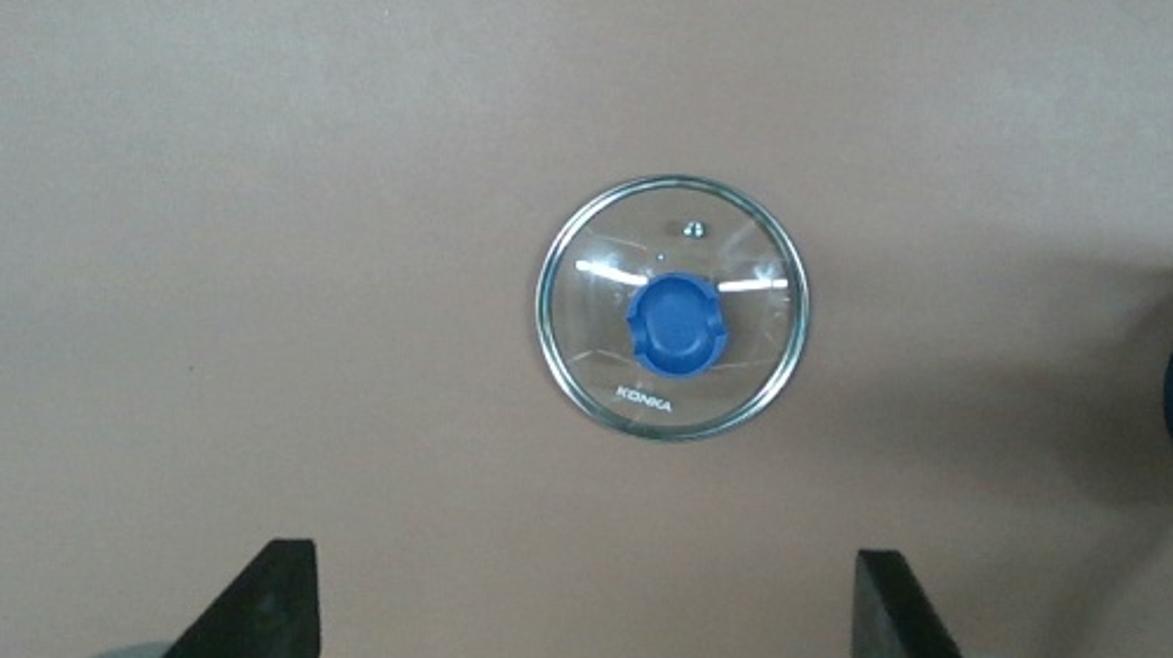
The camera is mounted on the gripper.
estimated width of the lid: 0.174 m
